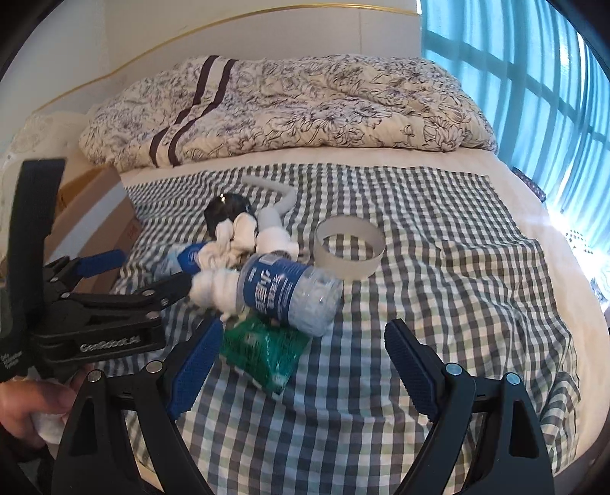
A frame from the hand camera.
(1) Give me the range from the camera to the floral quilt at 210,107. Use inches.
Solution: The z-distance from the camera to the floral quilt at 210,107 is 27.4 in.
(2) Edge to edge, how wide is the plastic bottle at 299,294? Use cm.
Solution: To fit around the plastic bottle at 299,294, the fingers should spread 5.4 cm.
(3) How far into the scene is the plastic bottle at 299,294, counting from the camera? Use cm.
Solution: The plastic bottle at 299,294 has a depth from the camera of 19.4 cm.
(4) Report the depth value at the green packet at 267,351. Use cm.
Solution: The green packet at 267,351 sits 18.6 cm from the camera.
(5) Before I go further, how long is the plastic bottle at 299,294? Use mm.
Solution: Measured along its longest side, the plastic bottle at 299,294 is about 95 mm.
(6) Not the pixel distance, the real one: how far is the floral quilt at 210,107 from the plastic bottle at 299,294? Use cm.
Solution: The distance of the floral quilt at 210,107 from the plastic bottle at 299,294 is about 84.1 cm.
